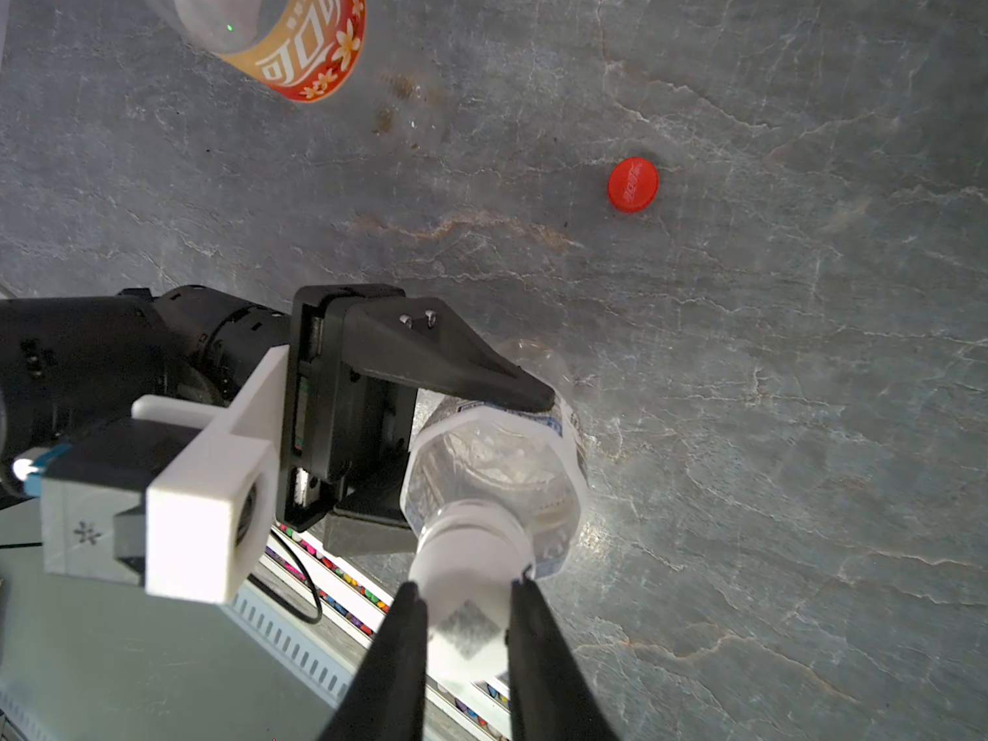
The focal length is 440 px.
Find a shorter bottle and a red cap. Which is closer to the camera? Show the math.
Shorter bottle: pixel (527, 483), depth ≈ 14.2 cm
Red cap: pixel (636, 180), depth ≈ 26.4 cm
Comparison: 14.2 < 26.4
Closer to the camera: shorter bottle
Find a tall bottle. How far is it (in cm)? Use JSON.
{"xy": [304, 33], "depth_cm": 17.3}
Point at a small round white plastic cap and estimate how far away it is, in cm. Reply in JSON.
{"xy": [475, 552], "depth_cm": 10.2}
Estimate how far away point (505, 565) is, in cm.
10.1
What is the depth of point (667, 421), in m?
0.286
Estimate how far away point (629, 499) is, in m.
0.299
